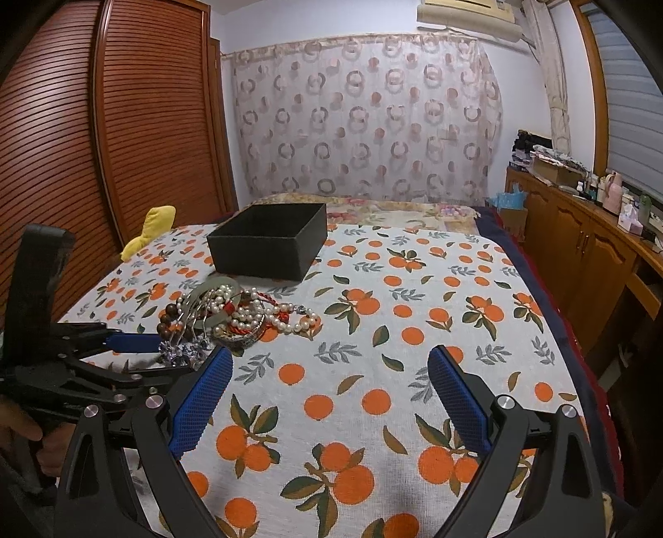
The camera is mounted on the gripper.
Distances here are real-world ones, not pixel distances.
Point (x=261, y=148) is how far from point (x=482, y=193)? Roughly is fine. approximately 1.99m
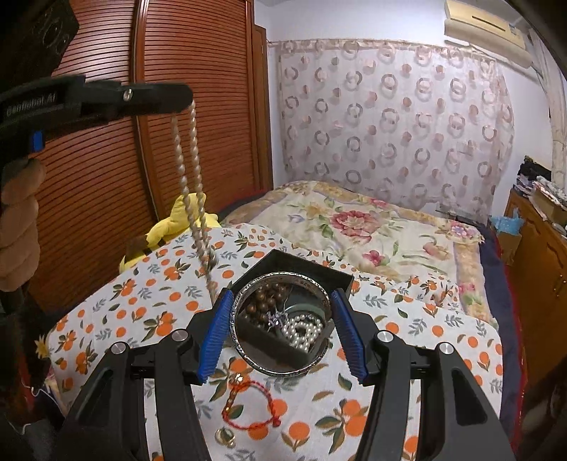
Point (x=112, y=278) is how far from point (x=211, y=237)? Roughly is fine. approximately 0.64m
